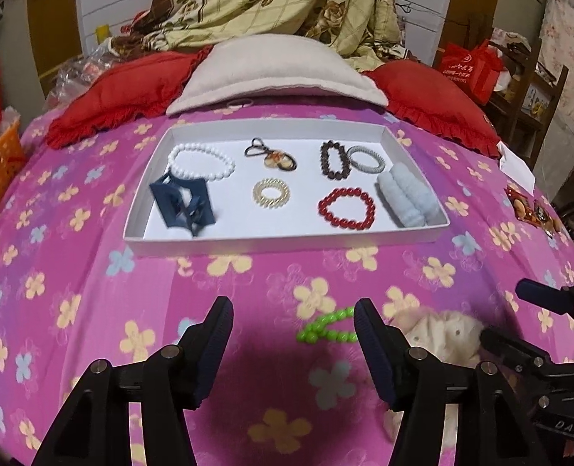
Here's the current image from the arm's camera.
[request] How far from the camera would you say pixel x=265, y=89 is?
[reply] roughly 42.1 centimetres
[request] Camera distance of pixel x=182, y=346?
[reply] roughly 8.4 centimetres
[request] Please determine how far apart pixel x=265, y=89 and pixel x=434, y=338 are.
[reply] roughly 45.8 centimetres
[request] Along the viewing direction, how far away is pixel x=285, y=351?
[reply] roughly 18.9 centimetres
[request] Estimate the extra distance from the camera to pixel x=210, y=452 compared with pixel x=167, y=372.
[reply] roughly 6.5 centimetres
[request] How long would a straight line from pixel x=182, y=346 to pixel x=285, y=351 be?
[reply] roughly 12.3 centimetres
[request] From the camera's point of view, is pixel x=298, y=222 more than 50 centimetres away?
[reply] no
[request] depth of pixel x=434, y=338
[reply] roughly 16.7 centimetres
